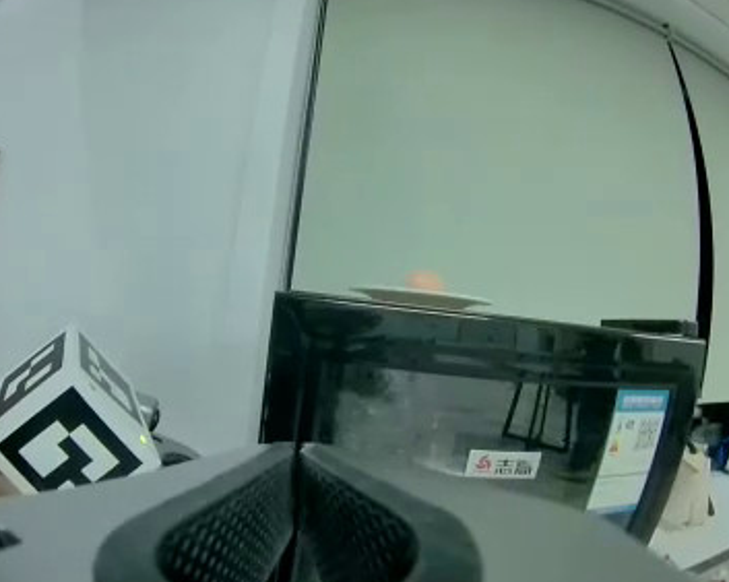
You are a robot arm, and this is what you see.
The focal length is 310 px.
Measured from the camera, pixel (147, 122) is 743 millimeters away.
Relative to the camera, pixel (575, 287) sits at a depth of 1020 millimeters.
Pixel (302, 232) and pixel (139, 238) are 493 millimeters apart.
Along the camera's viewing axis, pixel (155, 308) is 745 millimeters out.
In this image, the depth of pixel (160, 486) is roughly 62 millimeters.
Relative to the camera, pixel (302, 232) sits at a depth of 921 millimeters.
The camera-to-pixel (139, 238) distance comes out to 743 millimeters.
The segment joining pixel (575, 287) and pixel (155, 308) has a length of 1337 millimeters.
